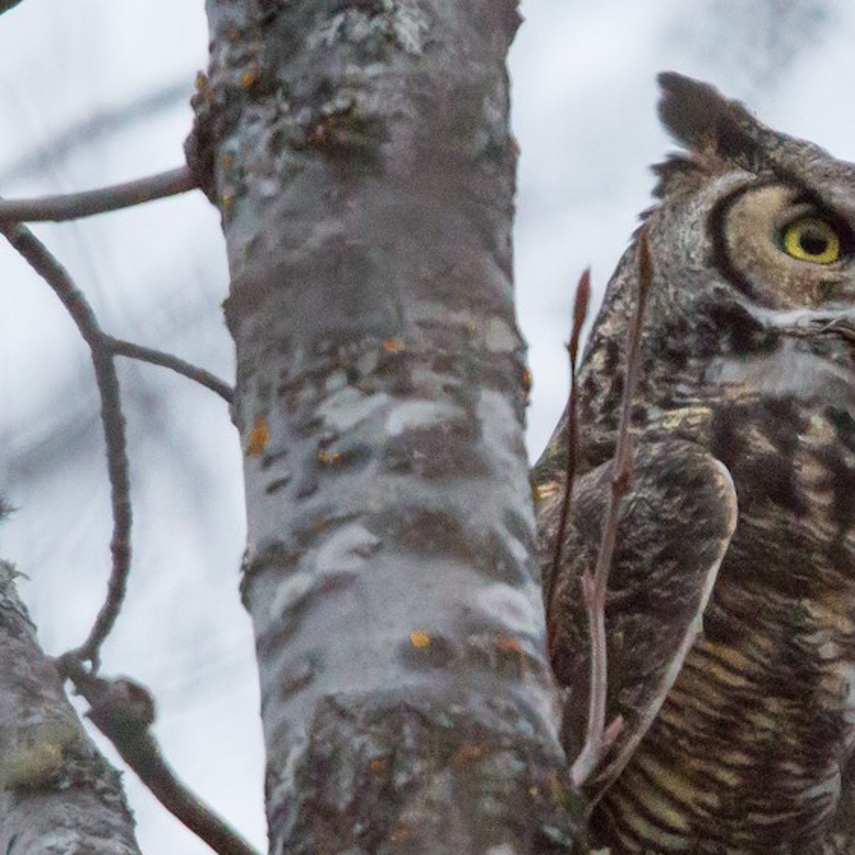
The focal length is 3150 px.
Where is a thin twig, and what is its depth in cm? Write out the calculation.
Pixel: (605, 544)
Edge pixels: (582, 784), (643, 227)
Size in pixels = sqrt((643 - 582)^2 + (784 - 227)^2) = 560 px
Actual size ≈ 21.4 cm
Distance from the camera = focal length * actual size / size in pixels = 3150 * 21.4 / 560 = 120.4 cm
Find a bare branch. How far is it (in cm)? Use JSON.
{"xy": [96, 347], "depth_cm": 147.7}
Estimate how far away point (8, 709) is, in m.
1.25
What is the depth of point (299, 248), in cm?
114.7
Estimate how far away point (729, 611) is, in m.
1.60
